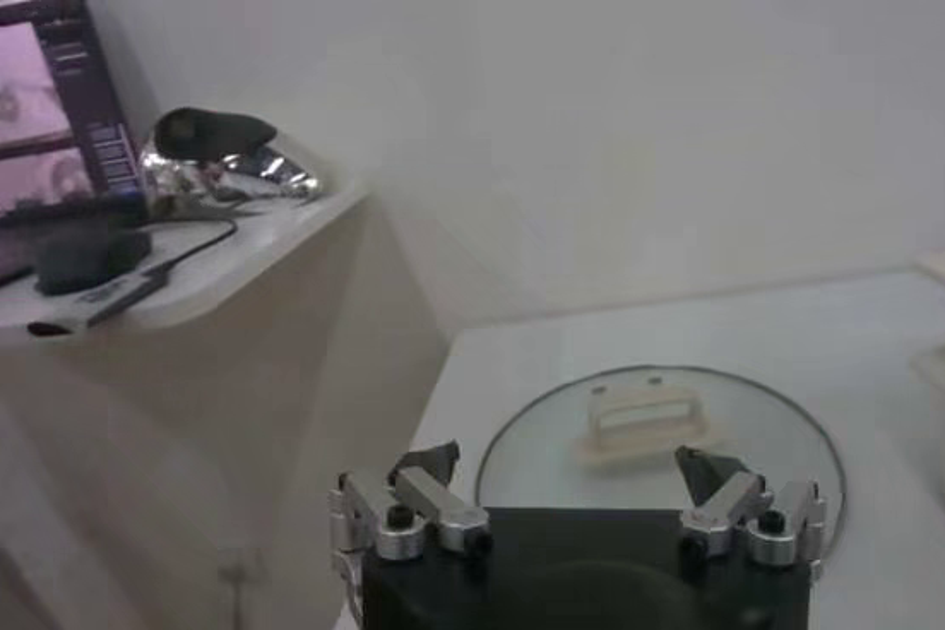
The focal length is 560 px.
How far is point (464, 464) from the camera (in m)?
0.49
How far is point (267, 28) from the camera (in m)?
0.59
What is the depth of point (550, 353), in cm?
63.5
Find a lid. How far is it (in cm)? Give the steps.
Position in the image: (582, 454)
Edge pixels: (505, 425), (842, 470)
Span in the image = √((842 − 505)² + (470 − 425)²) = 340 px
True span ≈ 28.2 cm
Distance from the camera = focal length × true span / span in the image = 560 × 28.2 / 340 = 46.4 cm
